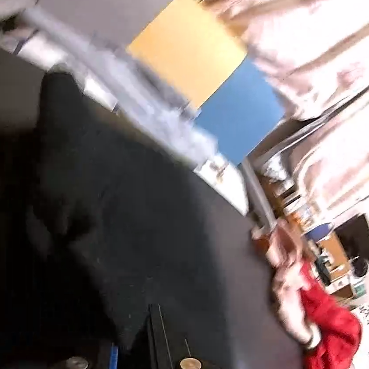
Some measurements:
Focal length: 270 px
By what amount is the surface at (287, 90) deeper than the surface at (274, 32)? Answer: 19.1 cm
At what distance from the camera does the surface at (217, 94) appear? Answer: 108.2 cm
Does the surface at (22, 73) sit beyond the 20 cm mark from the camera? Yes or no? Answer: Yes
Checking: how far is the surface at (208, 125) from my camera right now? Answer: 114.1 cm
